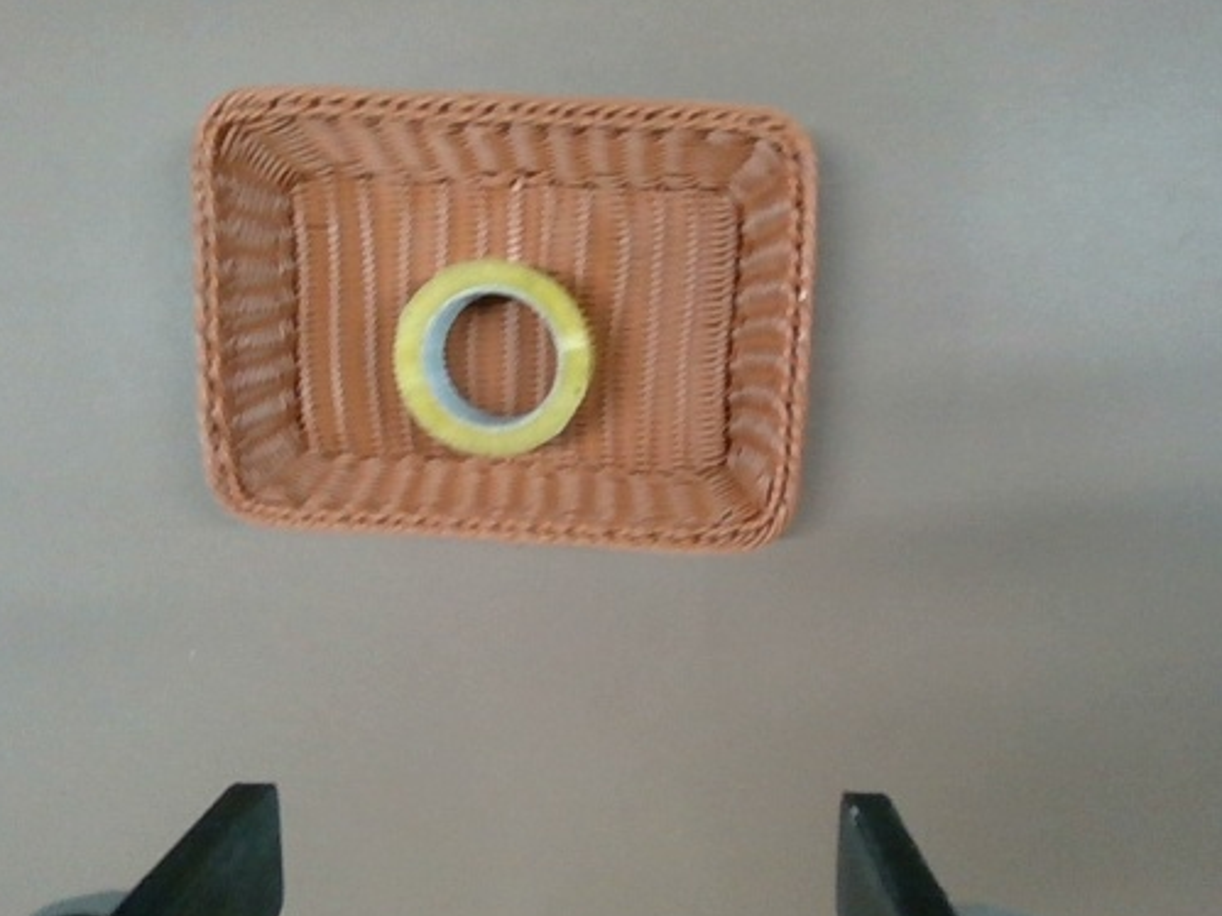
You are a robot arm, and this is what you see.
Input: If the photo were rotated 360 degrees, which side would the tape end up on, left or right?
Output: left
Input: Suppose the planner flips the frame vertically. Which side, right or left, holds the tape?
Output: left
